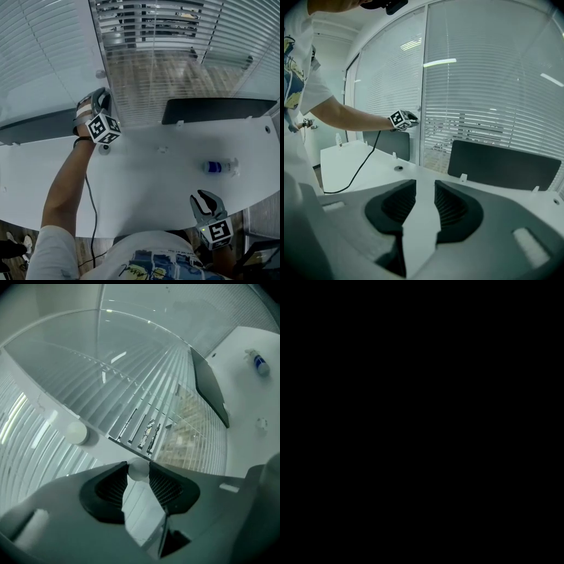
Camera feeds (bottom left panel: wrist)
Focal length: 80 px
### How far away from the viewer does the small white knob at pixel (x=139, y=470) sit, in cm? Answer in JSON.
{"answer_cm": 9.8}

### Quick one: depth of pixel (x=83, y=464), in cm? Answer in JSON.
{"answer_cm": 11.0}

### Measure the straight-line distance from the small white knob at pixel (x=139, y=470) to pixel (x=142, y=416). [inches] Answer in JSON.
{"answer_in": 4.1}

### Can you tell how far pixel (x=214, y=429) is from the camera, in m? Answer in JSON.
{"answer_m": 0.246}

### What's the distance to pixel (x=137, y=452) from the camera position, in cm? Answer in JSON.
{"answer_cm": 13.8}

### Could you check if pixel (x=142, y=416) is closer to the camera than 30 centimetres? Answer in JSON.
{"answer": true}

